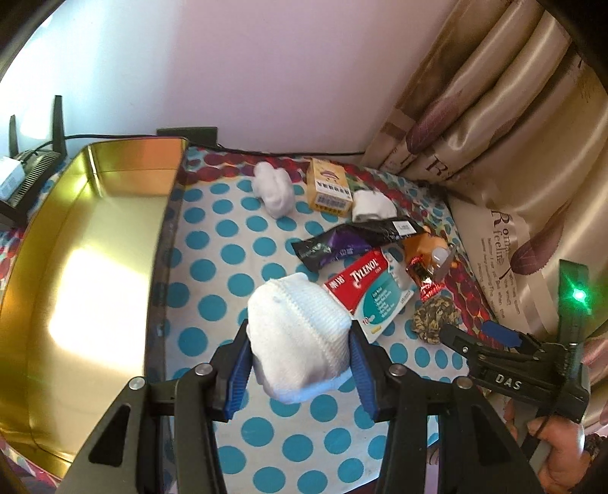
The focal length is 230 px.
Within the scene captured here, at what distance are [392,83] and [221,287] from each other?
0.403m

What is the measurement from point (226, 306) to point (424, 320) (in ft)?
0.621

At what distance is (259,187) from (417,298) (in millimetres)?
229

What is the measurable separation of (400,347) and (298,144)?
339mm

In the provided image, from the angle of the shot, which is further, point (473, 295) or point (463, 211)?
point (463, 211)

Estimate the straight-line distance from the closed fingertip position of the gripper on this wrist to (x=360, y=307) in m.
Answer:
0.091

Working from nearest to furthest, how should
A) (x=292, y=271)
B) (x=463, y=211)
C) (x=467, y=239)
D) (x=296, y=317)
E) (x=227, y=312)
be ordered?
1. (x=296, y=317)
2. (x=227, y=312)
3. (x=292, y=271)
4. (x=467, y=239)
5. (x=463, y=211)

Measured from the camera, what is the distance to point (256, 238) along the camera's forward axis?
0.781 ft

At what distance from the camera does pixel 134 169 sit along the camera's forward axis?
229 millimetres

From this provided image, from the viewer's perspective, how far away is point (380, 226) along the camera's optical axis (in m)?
0.244

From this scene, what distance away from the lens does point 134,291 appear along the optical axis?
0.162m

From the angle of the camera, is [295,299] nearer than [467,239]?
Yes

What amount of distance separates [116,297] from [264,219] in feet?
0.572

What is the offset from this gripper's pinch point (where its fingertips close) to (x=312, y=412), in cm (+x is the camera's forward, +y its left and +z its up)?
(2.6, -1.0, -8.3)

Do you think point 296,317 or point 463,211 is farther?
point 463,211

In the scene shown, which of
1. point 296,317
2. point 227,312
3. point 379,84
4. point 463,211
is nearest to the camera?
point 296,317

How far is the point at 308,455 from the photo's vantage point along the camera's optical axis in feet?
0.438

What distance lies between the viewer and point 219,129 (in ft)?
0.998

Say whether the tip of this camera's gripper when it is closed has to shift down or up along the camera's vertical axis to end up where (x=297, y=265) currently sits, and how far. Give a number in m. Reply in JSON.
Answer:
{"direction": "up", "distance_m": 0.031}

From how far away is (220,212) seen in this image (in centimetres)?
24.2

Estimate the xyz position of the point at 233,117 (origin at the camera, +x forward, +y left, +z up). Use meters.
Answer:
(0.295, 0.100, 0.221)

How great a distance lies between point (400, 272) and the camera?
24.6 centimetres

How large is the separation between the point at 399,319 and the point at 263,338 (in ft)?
0.632

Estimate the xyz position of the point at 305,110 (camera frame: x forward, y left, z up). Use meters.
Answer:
(0.311, -0.008, 0.238)

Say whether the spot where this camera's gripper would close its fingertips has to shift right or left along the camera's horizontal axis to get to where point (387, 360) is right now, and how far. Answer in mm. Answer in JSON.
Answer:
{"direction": "right", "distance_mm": 34}

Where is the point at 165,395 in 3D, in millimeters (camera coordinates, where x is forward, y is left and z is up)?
(62, 47, -47)

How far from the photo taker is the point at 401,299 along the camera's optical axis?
0.224 metres
